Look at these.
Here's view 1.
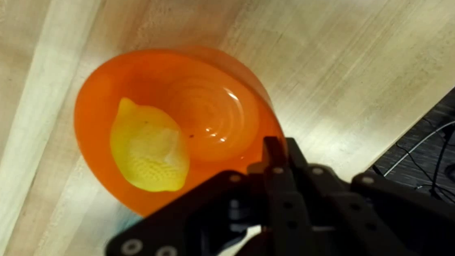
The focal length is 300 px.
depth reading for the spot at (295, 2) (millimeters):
201
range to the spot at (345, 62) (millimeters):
225
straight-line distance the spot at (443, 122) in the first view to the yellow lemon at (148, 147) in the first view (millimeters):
1558
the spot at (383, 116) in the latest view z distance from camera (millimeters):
252
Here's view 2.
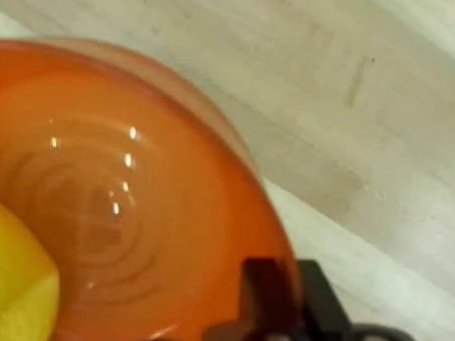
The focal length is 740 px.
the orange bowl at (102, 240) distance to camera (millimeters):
198
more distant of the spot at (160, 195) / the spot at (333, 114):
spot at (333, 114)
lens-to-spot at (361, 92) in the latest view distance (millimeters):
381
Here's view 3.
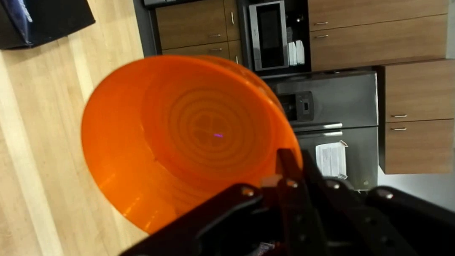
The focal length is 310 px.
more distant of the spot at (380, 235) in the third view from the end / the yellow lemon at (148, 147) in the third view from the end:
yellow lemon at (148, 147) in the third view from the end
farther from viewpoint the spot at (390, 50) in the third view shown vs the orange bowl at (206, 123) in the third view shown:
spot at (390, 50) in the third view shown
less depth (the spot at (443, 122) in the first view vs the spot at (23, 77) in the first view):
spot at (23, 77) in the first view
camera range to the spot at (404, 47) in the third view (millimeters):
2508
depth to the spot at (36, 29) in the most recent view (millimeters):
352
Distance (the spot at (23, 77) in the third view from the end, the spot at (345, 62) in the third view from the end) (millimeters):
238
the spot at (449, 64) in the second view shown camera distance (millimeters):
400
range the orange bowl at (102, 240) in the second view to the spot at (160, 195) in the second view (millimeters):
21
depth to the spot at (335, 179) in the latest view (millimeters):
128
